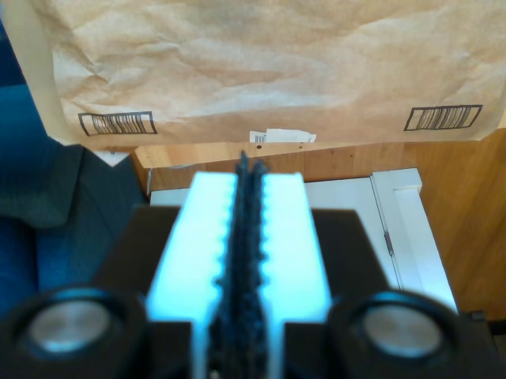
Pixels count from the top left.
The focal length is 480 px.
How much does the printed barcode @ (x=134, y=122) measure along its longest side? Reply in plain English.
Based on the photo, the length of the printed barcode @ (x=134, y=122) is estimated at 2.9in.

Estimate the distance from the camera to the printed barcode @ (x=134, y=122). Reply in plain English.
The range from the camera to the printed barcode @ (x=134, y=122) is 20.1in.

